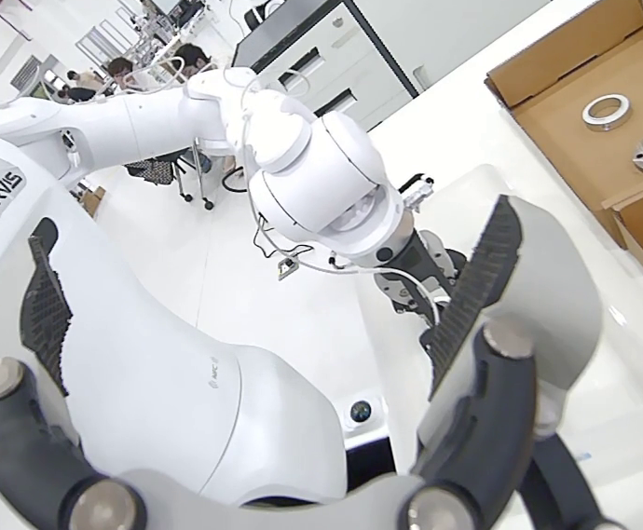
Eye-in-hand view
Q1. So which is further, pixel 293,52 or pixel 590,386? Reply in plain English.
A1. Looking at pixel 293,52 and pixel 590,386, the one further back is pixel 293,52.

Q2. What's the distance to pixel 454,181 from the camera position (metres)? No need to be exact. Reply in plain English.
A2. The photo places pixel 454,181 at a depth of 0.66 m.

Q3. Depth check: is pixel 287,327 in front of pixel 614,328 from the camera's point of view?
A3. no

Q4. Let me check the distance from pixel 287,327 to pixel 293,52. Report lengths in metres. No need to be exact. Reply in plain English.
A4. A string stretched from pixel 287,327 to pixel 293,52 would measure 1.26 m.

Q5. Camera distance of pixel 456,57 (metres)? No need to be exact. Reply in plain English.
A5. The z-distance from the camera to pixel 456,57 is 1.05 m.

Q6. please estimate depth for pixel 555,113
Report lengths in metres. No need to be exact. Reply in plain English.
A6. The range from the camera to pixel 555,113 is 0.60 m.

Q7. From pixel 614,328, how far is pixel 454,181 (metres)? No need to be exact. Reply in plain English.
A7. The direct distance between pixel 614,328 and pixel 454,181 works out to 0.31 m.

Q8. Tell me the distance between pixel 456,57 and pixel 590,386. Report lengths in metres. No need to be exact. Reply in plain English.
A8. The estimated distance from pixel 590,386 to pixel 456,57 is 0.89 m.

